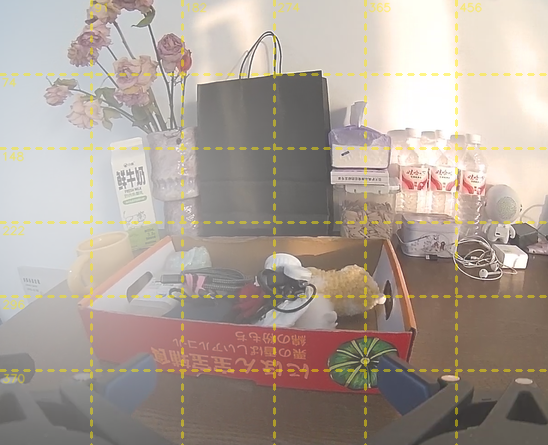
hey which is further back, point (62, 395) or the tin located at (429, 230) The tin located at (429, 230) is more distant.
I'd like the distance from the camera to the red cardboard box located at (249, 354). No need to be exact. The camera is 270 mm from the red cardboard box located at (249, 354).
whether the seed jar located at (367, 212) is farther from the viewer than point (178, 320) yes
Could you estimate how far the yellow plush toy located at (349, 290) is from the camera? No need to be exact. The yellow plush toy located at (349, 290) sits about 356 mm away.
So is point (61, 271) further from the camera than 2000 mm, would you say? no
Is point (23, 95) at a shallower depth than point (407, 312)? no
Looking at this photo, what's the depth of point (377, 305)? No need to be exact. About 385 mm from the camera.
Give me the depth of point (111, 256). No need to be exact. About 481 mm from the camera.
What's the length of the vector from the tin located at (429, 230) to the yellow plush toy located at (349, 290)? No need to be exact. Around 278 mm.
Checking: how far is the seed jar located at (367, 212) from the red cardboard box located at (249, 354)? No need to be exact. About 390 mm, straight-line.
